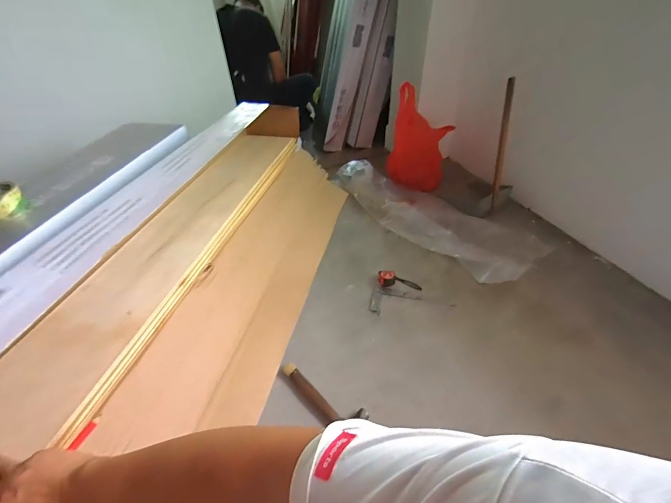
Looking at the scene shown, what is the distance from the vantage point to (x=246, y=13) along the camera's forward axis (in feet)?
5.469

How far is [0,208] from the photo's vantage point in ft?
2.201

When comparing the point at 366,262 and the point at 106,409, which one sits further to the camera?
the point at 366,262

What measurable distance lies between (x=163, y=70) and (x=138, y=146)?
23.3 centimetres

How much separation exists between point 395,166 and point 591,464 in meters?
1.624

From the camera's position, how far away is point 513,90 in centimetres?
123.4

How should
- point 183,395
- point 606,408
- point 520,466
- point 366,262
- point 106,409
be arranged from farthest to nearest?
point 366,262, point 606,408, point 183,395, point 106,409, point 520,466

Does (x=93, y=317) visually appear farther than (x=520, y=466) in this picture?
Yes

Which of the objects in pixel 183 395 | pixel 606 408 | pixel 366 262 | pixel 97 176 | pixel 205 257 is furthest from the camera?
pixel 366 262

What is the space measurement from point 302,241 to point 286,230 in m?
0.057

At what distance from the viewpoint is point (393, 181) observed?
1.750 metres

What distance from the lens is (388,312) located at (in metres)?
1.163

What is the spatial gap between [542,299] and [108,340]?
1.273m

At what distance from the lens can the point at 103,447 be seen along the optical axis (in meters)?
0.505

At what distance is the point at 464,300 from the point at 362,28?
1.426 metres

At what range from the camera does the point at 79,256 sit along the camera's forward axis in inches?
23.34

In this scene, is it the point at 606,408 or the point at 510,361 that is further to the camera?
the point at 510,361

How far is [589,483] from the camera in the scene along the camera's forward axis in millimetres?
163

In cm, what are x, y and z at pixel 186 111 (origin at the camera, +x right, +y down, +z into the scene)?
(-45.7, -42.7, 100.2)

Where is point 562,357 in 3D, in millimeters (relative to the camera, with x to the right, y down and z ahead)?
(779, 362, 1145)

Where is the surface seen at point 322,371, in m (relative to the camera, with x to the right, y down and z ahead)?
(-0.040, 0.361, 0.997)

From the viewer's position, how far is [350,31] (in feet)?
5.505

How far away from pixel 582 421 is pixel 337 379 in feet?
2.815
